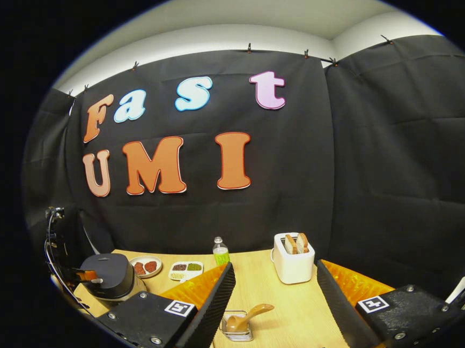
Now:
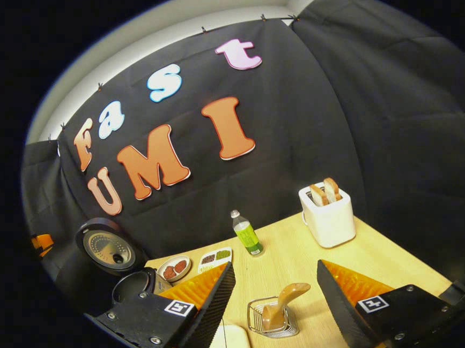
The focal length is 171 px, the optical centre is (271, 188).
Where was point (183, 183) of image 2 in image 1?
[176, 195]
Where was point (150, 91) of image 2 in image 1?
[178, 97]
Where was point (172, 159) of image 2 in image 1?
[174, 171]
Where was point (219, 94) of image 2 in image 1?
[236, 126]
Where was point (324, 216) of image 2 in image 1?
[290, 261]
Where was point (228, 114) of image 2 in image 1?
[237, 148]
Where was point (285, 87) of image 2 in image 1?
[295, 138]
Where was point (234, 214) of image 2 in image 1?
[218, 240]
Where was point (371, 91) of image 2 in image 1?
[367, 162]
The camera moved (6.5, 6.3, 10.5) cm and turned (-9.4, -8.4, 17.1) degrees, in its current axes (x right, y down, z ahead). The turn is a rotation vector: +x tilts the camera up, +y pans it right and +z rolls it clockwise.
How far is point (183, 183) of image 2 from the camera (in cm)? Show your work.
Match in image 1: (176, 195)
Lens distortion: too large to triangulate
Depth by eye ~ 73.2 cm
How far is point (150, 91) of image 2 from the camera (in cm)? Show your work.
Match in image 1: (178, 97)
Lens distortion: too large to triangulate
Depth by eye ~ 55.7 cm
